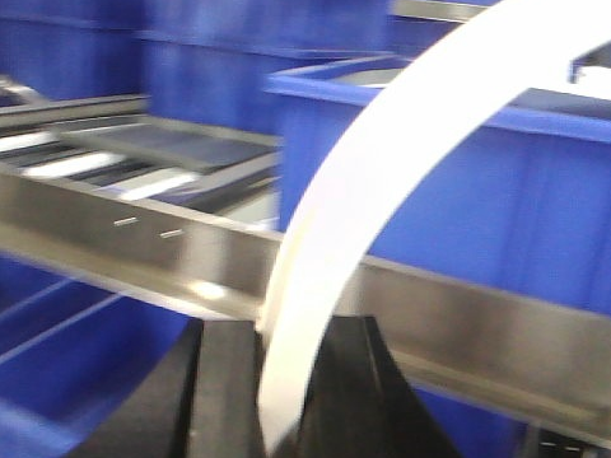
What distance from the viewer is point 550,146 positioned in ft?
1.659

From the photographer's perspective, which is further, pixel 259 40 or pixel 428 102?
pixel 259 40

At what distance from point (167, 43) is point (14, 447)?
675 mm

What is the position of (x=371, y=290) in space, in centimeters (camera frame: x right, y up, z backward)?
(5.8, -5.5, -58.1)

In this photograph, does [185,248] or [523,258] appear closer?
[523,258]

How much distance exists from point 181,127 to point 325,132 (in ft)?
1.818

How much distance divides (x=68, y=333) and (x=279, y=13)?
0.694 metres

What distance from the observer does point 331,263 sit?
0.317 ft

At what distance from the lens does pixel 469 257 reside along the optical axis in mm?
555

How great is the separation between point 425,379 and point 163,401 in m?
0.518

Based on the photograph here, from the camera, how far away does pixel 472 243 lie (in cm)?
55.1

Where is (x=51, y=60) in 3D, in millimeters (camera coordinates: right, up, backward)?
(-486, 322, -1174)

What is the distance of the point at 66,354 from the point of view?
1.178 metres

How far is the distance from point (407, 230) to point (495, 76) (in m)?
0.482

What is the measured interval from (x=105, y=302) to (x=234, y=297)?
2.257 feet

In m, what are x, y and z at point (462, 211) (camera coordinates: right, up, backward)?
(0.131, 0.015, -0.547)

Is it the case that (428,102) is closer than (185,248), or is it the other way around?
(428,102)

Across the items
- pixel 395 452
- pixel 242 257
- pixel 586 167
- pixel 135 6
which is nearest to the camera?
pixel 395 452

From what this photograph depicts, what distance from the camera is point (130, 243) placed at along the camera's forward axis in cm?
69.4

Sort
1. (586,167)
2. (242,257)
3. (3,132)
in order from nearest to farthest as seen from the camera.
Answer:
(586,167), (242,257), (3,132)

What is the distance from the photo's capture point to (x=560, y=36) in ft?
0.291

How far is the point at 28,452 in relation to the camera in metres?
0.914

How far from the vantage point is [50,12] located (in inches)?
44.79
